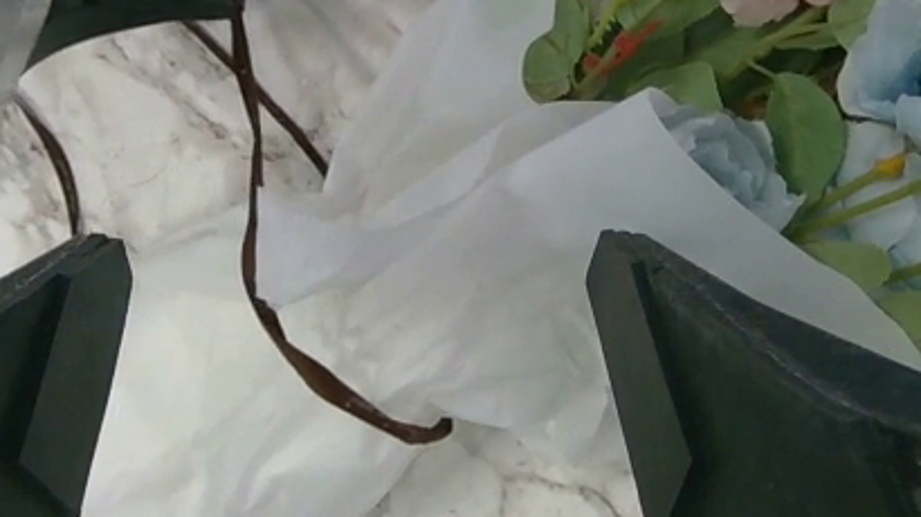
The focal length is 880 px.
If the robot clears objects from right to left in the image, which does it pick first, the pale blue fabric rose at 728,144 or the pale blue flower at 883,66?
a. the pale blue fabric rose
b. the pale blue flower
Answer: b.
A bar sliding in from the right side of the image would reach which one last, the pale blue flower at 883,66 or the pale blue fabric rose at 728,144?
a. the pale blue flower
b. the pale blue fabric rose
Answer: b.
